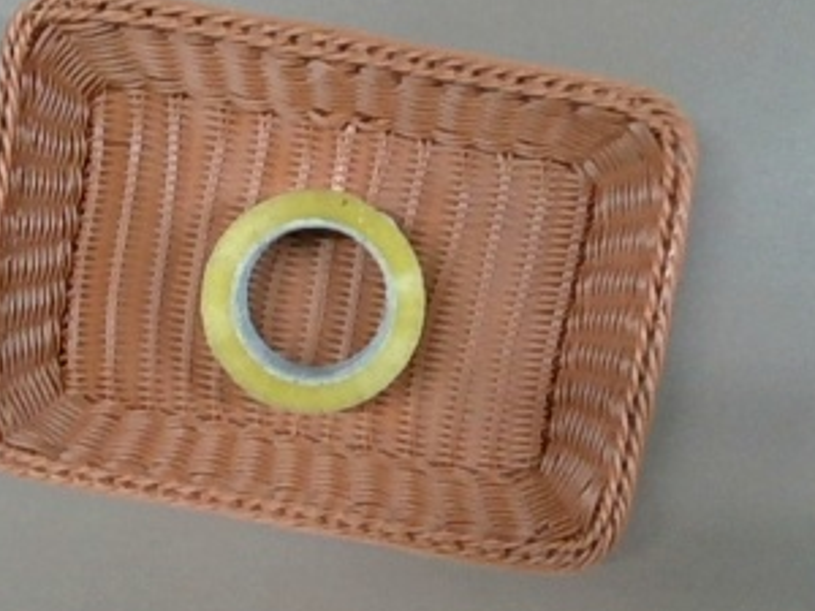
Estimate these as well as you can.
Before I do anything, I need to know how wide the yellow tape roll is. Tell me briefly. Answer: About 0.112 m.
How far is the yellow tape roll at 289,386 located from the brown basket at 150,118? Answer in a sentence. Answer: I'd say 0.166 m.
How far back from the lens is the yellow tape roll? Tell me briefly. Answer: Looks like 0.541 m.
